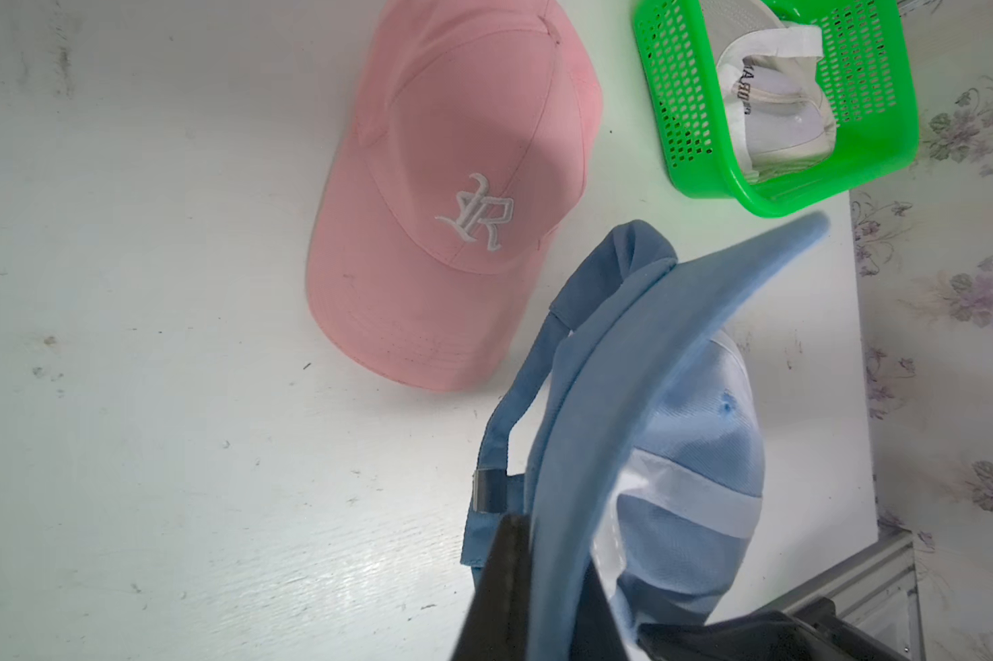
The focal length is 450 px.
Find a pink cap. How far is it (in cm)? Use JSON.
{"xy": [464, 159], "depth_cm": 25.9}
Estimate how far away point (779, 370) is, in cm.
53.8
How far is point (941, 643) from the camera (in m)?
0.651
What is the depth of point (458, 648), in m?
0.062
